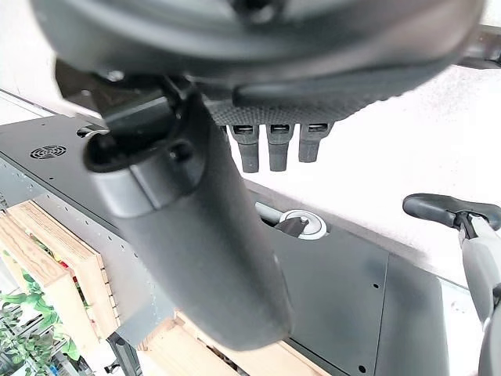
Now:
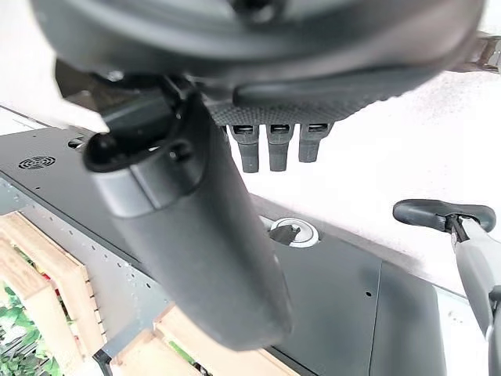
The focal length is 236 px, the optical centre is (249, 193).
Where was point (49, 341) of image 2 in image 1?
[67, 325]
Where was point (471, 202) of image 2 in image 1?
[481, 200]
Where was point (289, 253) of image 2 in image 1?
[297, 245]
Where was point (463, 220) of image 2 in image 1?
[473, 218]
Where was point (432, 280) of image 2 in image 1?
[437, 273]
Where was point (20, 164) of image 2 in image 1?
[32, 154]
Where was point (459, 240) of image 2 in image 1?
[467, 237]
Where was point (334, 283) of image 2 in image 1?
[342, 274]
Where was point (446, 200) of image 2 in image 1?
[457, 197]
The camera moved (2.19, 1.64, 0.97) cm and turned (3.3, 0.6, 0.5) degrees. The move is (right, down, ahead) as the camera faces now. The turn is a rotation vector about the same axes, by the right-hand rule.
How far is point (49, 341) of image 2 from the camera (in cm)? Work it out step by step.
Match in image 1: (67, 325)
Lens distortion: small
Without the rotation = (67, 325) rotated by (-3.3, -0.6, -0.5) degrees = (58, 346)
Shift in x = 58 − 49 = 9 px, too small to triangulate
Depth by eye ≈ 59.7 cm
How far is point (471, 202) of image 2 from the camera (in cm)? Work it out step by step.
Match in image 1: (481, 200)
Lens distortion: small
Without the rotation = (481, 200) rotated by (-3.3, -0.6, -0.5) degrees = (477, 211)
Shift in y = 211 − 202 = 9 px, too small to triangulate
Depth by eye ≈ 49.0 cm
